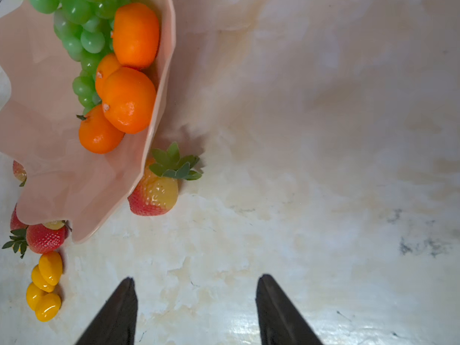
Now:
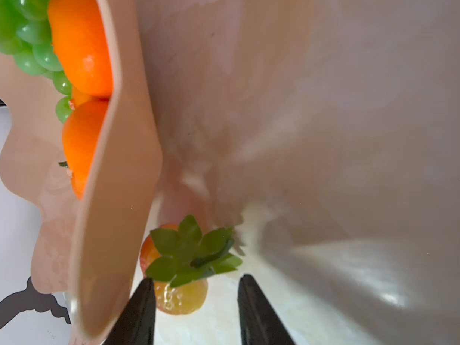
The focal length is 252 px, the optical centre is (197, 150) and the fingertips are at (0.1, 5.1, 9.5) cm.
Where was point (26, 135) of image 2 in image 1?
[21, 106]
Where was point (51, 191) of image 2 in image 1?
[40, 156]
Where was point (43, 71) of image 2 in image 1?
[80, 51]
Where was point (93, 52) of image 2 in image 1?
[141, 39]
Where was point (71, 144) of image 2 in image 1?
[117, 85]
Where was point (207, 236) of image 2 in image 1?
[182, 159]
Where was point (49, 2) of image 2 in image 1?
[117, 9]
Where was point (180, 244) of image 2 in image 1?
[167, 160]
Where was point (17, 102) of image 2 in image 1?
[21, 79]
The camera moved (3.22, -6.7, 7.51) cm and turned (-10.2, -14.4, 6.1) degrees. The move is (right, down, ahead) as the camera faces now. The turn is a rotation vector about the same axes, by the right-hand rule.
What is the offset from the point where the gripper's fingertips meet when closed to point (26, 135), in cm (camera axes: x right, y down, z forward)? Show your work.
Match in image 1: (21, 106)
Lens distortion: small
Corrected for the turn = (21, 106) rotated by (10.2, 14.4, -6.1) degrees = (93, 81)
Parallax in x = 93 − 26 = 67 px
Pixels from centre = 93 − 197 = -104 px
Depth = (focal length × move right − pixels from centre × move ahead) / parallax = (252 × 3.22 − (-104) × 7.51) / 67 = (811.44 − (-781.04)) / 67 = 1592.48 / 67 = 23.8 cm
Right of the camera ≈ -16.2 cm
Down from the camera ≈ -1.2 cm
Offset = (right, down, depth) − fingertips = (-16.2, -1.2, 23.8) − (0.1, 5.1, 9.5) = (-16.3, -6.3, 14.3) cm
If I closed now, would that point be between the fingertips? no
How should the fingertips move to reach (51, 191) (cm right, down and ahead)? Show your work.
Match in image 1: (40, 156)
Lens distortion: small
Corrected for the turn = (40, 156) rotated by (10.2, 14.4, -6.1) degrees = (116, 124)
Parallax in y = 124 − 191 = -67 px
Pixels from centre = 124 − 150 = -26 px
Depth = (focal length × move down − pixels from centre × move ahead) / parallax = (252 × (-6.7) − (-26) × 7.51) / (-67) = (-1688.4 − (-195.26)) / (-67) = -1493.14 / (-67) = 22.3 cm
Right of the camera = (x − centre x) × depth / focal length = (51 − 197) × 22.3 / 252 = -12.9 cm
Down from the camera = (y − centre y) × depth / focal length = (191 − 150) × 22.3 / 252 = 3.6 cm
Offset = (right, down, depth) − fingertips = (-12.9, 3.6, 22.3) − (0.1, 5.1, 9.5) = (-13.0, -1.5, 12.8) cm
If I closed now, would that point be between the fingertips? no
